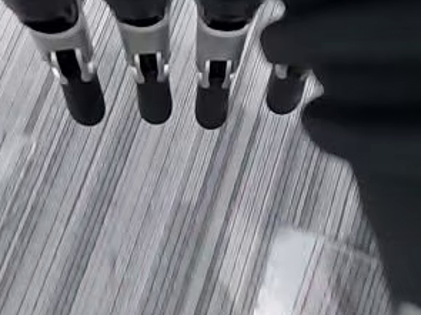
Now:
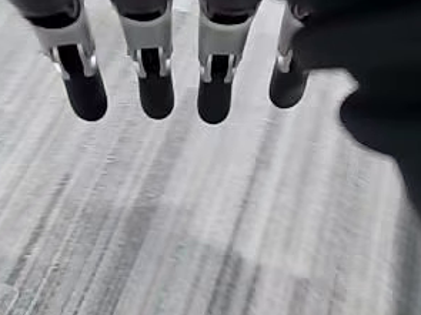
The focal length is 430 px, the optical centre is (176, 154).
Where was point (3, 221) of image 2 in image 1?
[11, 77]
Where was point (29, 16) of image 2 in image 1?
on the gripper
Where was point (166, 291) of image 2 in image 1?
[175, 140]
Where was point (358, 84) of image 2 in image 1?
on the gripper
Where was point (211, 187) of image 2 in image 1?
hidden
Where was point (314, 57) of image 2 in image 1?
on the gripper
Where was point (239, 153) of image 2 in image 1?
hidden
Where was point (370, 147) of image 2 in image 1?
on the gripper
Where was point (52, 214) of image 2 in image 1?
hidden
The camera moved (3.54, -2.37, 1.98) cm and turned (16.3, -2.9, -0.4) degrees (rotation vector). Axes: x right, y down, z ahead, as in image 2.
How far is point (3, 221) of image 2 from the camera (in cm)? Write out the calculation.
Match in image 1: (11, 77)
Lens distortion: small
Without the rotation = (11, 77) rotated by (-16.3, 2.9, 0.4) degrees = (37, 200)
Shift in x = 37 - 3 = 34 px
Pixels from centre = 37 - 176 = -139 px
Depth = (focal length * move right - pixels from centre * move ahead) / shift = (430 * 3.54 - (-139) * 1.98) / 34 = (1522.2 - (-275.22)) / 34 = 1797.42 / 34 = 52.9 cm
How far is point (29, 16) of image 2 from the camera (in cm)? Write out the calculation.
Match in image 1: it moves with the camera, so can't triangulate
Depth by eye ~ 10.9 cm
